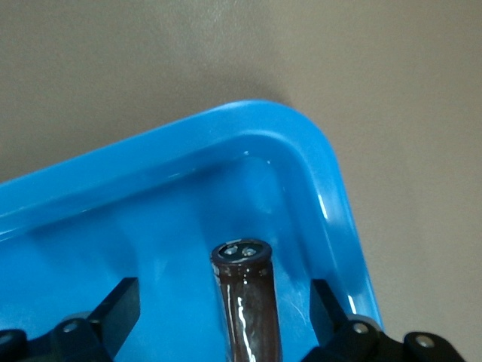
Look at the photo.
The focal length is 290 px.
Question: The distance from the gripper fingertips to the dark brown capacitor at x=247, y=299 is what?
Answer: 3.5 cm.

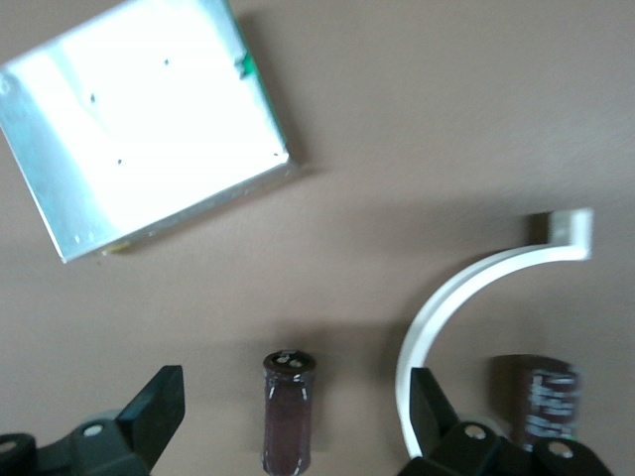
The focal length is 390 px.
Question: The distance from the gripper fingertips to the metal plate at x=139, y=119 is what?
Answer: 14.6 cm.

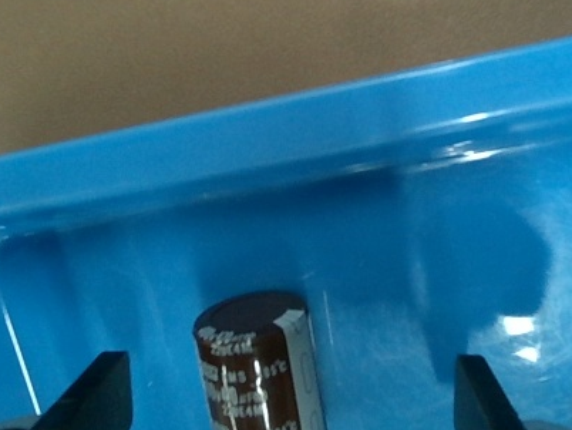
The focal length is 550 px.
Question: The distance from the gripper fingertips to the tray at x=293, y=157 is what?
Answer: 8.2 cm.

